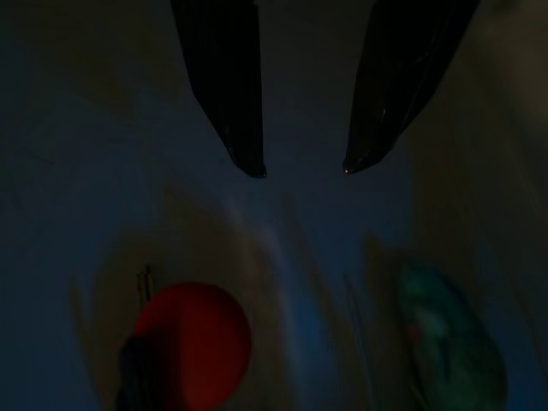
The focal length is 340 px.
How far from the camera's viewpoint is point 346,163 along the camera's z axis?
107 mm

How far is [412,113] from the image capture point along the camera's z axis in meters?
0.080
